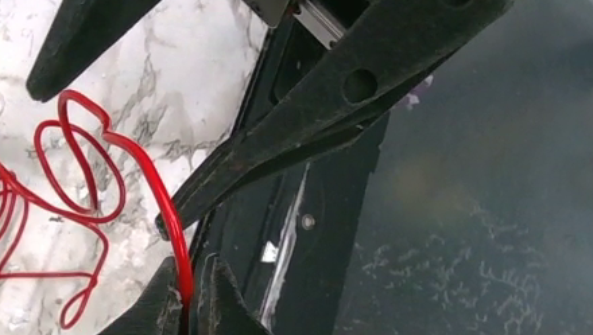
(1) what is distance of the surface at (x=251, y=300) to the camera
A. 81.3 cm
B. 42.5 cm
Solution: B. 42.5 cm
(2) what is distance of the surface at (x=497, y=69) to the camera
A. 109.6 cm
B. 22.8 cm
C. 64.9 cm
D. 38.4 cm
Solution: C. 64.9 cm
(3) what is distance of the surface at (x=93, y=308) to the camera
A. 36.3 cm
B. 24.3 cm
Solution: A. 36.3 cm
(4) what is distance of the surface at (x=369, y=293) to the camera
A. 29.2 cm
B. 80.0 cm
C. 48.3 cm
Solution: C. 48.3 cm
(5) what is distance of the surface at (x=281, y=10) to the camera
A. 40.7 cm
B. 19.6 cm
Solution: B. 19.6 cm
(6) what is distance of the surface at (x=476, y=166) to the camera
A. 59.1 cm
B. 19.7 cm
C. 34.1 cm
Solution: A. 59.1 cm
